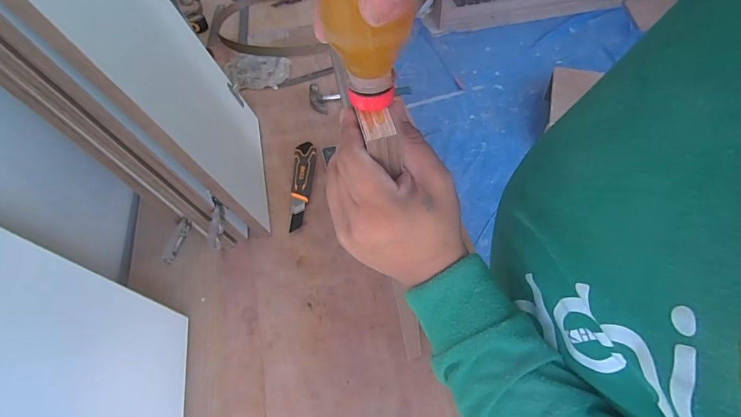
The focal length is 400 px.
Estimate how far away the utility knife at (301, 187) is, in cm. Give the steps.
Edge pixels: (306, 141), (298, 229)
Physical size across the view ~ 18.3 cm
Size in the image = sqrt((306 - 298)**2 + (229 - 141)**2) = 88 px
Distance = focal length * physical size / size in the image = 400 * 18.3 / 88 = 83.2 cm
